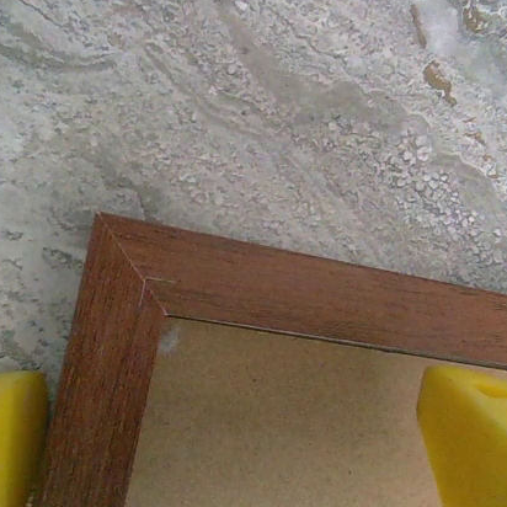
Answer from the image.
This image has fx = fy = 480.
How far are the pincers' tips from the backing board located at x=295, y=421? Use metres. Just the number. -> 0.015
